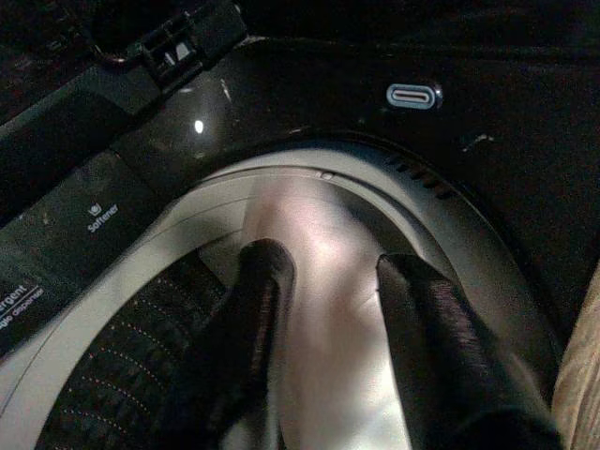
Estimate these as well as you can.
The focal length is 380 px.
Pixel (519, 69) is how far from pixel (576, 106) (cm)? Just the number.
3.5

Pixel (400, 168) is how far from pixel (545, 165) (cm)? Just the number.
13.5

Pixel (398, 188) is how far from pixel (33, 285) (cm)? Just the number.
33.0

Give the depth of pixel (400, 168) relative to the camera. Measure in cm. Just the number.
33.8

